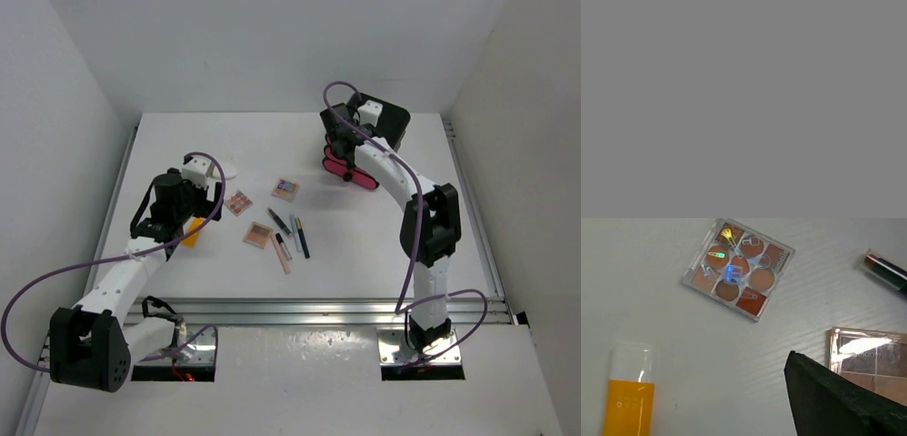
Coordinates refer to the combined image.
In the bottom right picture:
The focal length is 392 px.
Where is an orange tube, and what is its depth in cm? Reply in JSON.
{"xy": [624, 428], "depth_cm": 28.9}
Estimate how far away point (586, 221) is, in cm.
34.7
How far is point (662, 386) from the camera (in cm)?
30.9
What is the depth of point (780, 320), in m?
0.31
